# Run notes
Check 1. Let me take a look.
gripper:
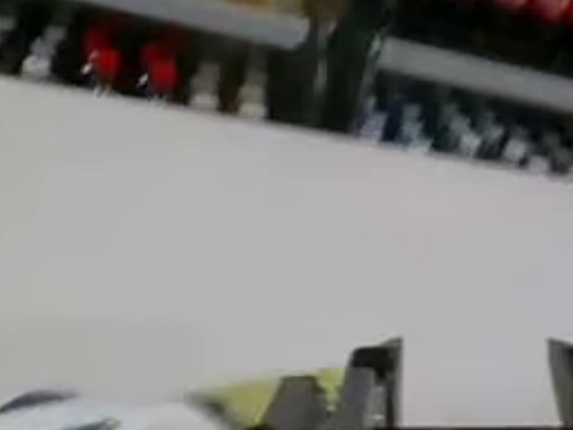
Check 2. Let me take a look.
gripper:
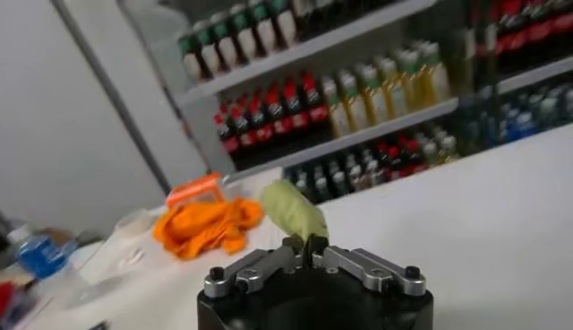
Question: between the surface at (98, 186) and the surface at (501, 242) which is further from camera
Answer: surface at (98, 186)

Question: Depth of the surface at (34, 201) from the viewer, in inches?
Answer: 76.0

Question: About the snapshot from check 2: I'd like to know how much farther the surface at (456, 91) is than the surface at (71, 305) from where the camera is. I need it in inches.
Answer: 14.0

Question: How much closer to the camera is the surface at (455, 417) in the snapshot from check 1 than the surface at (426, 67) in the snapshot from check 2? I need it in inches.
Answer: 26.5

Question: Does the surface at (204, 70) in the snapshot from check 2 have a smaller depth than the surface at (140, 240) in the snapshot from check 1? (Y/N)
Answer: N

